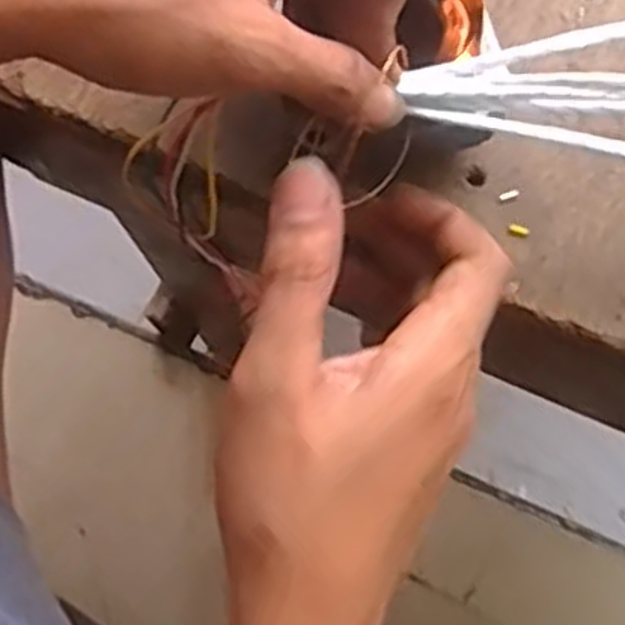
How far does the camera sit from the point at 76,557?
2.790 ft

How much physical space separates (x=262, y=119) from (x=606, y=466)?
2.294ft

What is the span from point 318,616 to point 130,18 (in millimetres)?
172

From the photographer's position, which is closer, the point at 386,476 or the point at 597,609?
the point at 386,476

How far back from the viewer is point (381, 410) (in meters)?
0.299

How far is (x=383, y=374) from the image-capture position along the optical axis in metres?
0.305

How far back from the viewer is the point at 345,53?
301 mm

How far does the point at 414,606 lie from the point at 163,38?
0.632 metres

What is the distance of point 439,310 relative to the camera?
0.316 meters

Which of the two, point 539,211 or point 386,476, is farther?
point 539,211

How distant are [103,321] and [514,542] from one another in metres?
0.387

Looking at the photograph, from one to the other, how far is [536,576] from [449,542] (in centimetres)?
7.1

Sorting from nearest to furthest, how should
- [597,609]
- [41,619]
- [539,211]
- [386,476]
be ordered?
[386,476] → [539,211] → [41,619] → [597,609]

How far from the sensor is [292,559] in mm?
291

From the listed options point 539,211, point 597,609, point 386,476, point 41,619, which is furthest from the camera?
point 597,609

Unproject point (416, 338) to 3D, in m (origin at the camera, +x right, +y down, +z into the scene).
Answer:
(0.032, 0.007, 0.311)

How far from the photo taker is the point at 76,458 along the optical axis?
86.5 cm

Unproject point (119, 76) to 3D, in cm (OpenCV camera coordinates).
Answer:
(-5.4, -6.6, 27.8)

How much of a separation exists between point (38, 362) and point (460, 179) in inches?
22.92

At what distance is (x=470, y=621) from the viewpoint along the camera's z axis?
813 millimetres

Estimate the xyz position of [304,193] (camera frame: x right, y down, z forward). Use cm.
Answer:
(-0.2, -3.6, 29.8)

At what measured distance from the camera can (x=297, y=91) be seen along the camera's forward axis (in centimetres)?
29.2
